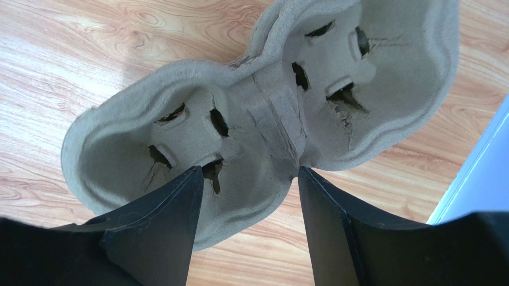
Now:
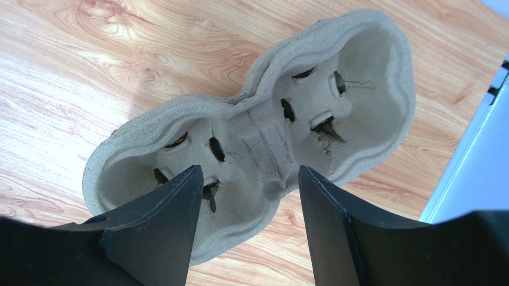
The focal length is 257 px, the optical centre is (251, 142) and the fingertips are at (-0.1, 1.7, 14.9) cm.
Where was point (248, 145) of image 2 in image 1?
[254, 118]
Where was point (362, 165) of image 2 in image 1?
[388, 138]
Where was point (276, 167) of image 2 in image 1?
[288, 143]
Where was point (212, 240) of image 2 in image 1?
[216, 224]
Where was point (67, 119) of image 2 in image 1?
[56, 95]
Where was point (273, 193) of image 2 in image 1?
[284, 173]
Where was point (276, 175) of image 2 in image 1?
[288, 153]
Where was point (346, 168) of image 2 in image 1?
[370, 143]
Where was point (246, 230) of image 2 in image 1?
[254, 213]
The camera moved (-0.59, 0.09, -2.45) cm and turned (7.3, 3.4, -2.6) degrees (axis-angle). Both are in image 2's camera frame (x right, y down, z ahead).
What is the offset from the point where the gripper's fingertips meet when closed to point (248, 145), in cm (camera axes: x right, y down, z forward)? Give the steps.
In image 1: (254, 118)
Lens distortion: small
With the camera's turn undone = (254, 118) rotated by (-7.3, -3.4, 2.6) degrees = (239, 151)
Shift in x = 239 - 248 = -9 px, too small to triangulate
Depth by eye ~ 15.2 cm
Right of the camera = (x - centre x) * depth / focal length = (248 - 251) * 15.2 / 257 = -0.2 cm
Down from the camera = (y - centre y) * depth / focal length = (145 - 142) * 15.2 / 257 = 0.2 cm
From the fingertips = (right, down, depth) - fingertips = (-0.2, 0.2, 15.2) - (-0.1, 1.7, 14.9) = (-0.1, -1.5, 0.3) cm
Is that point where the fingertips would close? maybe
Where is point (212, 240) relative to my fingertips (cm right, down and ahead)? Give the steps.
In image 1: (216, 224)
Lens distortion: small
With the camera's turn undone = (216, 224) rotated by (-7.3, -3.4, 2.6) degrees = (193, 261)
Shift in y = 261 - 240 = 21 px
Pixels from centre = 261 - 142 = 119 px
Depth = (focal length * move down - pixels from centre * move ahead) / shift = (257 * 0.09 - 119 * (-2.45)) / 21 = (23.13 - (-291.55)) / 21 = 314.68 / 21 = 15.0 cm
Right of the camera = (x - centre x) * depth / focal length = (212 - 251) * 15.0 / 257 = -2.3 cm
Down from the camera = (y - centre y) * depth / focal length = (240 - 142) * 15.0 / 257 = 5.7 cm
From the fingertips = (right, down, depth) - fingertips = (-2.3, 5.7, 15.0) - (-0.1, 1.7, 14.9) = (-2.2, 4.0, 0.1) cm
Is that point where the fingertips would close? no
